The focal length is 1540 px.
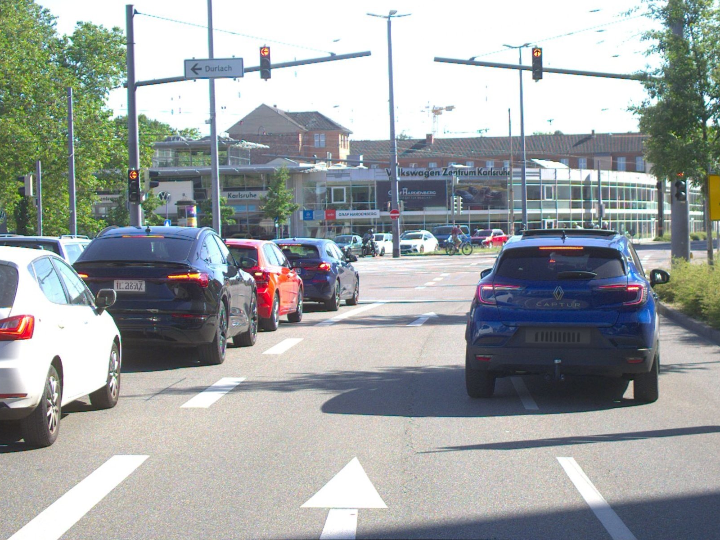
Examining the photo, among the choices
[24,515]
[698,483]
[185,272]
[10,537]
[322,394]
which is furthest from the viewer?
[185,272]

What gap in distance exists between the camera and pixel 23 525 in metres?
8.27

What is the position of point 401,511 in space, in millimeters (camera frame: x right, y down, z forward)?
(234, 1352, 8689)

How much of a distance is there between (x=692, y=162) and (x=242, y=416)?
18.1 metres

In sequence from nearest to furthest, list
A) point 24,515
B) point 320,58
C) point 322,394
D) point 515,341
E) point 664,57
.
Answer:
point 24,515, point 515,341, point 322,394, point 664,57, point 320,58

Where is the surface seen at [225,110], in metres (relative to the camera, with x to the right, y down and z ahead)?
(-4.06, -4.75, 46.41)

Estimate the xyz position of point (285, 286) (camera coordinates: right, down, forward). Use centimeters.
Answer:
(-116, 25, 2391)

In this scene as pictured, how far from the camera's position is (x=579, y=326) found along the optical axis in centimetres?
1364

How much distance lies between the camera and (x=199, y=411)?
13.5 meters

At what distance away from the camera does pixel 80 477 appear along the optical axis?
32.3 feet

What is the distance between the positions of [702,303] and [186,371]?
12.6 metres

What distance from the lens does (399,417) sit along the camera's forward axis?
1319 centimetres

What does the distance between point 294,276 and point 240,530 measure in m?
16.5

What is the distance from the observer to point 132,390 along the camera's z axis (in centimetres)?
1412

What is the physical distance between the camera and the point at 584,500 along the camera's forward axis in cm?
904

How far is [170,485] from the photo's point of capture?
959cm

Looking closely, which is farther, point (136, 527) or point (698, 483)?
point (698, 483)

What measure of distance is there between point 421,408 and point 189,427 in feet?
8.05

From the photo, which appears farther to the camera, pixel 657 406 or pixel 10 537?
pixel 657 406

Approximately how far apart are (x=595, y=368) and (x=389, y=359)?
18.5ft

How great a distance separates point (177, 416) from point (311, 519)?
489 cm

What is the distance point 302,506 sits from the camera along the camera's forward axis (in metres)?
8.87
